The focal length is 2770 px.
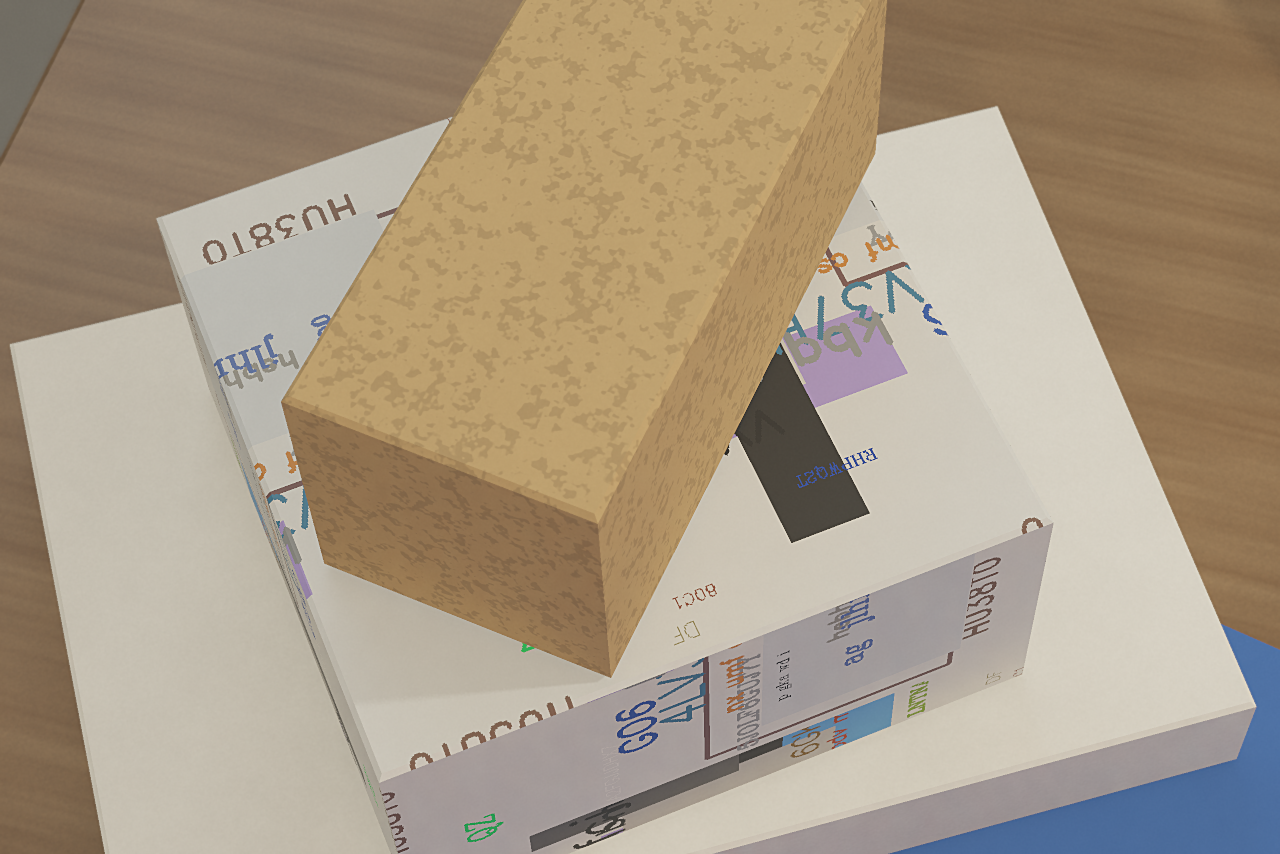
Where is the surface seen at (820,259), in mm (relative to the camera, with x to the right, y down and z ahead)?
(28, -26, 423)

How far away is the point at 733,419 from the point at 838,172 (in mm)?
41

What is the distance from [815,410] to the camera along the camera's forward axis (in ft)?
1.35

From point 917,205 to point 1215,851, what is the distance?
0.409ft

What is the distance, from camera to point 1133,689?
44.4 centimetres

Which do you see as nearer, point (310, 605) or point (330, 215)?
point (310, 605)

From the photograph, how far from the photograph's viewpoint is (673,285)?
1.207 feet

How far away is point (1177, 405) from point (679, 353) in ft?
0.54

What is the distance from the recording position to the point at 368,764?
1.296ft

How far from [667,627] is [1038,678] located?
80 mm

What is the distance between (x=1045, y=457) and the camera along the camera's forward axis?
46.6 centimetres

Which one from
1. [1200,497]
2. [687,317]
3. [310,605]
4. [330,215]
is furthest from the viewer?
[1200,497]

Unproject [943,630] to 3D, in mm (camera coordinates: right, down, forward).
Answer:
(46, 31, 418)

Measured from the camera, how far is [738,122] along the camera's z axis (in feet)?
1.25

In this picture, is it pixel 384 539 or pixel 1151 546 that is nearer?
pixel 384 539

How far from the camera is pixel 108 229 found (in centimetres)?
52.6

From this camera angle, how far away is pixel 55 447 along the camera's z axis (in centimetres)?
47.3

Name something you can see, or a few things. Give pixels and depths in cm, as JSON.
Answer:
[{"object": "box", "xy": [582, 306], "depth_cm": 36.6}]
